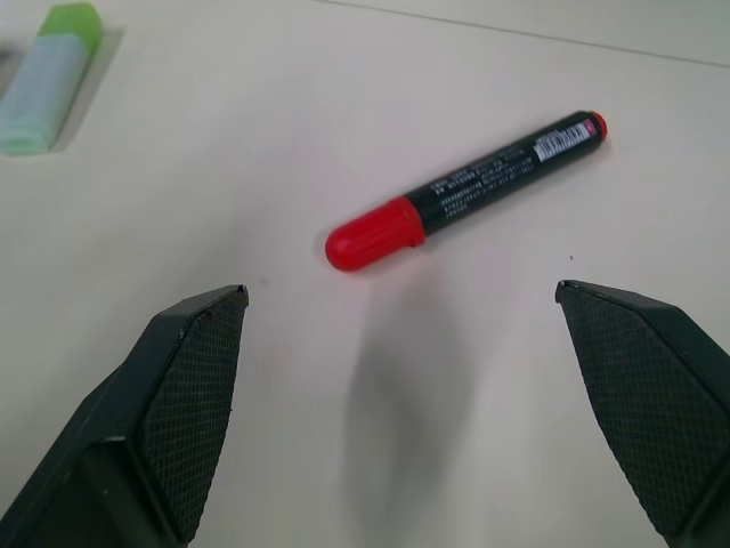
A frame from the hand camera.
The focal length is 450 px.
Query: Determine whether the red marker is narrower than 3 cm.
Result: yes
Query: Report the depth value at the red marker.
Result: 16.7 cm
